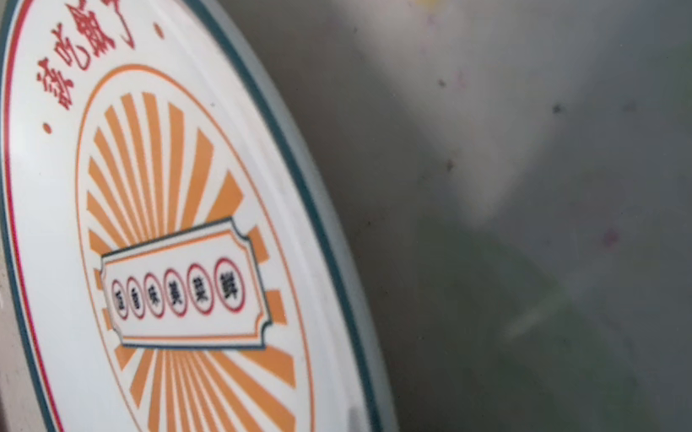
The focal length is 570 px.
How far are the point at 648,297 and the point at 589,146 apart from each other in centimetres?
1.8

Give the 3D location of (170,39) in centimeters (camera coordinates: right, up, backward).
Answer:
(-3.6, 3.5, -11.8)

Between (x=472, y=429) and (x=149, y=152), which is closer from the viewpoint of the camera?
(x=472, y=429)

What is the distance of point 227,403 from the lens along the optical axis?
0.141 m

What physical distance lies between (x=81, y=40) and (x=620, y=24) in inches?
5.09

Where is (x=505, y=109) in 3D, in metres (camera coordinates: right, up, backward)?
(0.022, 0.014, -0.075)

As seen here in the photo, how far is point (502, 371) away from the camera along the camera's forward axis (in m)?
0.087

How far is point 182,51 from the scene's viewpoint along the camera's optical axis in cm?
11.6

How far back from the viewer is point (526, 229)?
7.8cm

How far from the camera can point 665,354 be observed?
0.068m

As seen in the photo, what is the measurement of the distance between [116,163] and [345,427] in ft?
0.303

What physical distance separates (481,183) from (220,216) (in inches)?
2.50

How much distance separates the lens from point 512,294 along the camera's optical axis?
0.082 meters

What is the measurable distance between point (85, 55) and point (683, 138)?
0.450 feet

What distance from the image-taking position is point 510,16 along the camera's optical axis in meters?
0.071

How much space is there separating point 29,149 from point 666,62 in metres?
0.183

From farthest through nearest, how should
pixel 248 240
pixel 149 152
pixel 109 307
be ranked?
pixel 109 307, pixel 149 152, pixel 248 240

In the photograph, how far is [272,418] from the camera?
0.127 meters

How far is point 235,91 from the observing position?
0.098m

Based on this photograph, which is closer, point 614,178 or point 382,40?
point 614,178

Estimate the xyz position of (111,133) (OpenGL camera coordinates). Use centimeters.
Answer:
(-6.1, 2.1, -15.1)

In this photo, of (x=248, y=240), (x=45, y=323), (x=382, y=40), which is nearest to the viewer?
(x=382, y=40)

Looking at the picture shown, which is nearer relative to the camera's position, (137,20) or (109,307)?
(137,20)
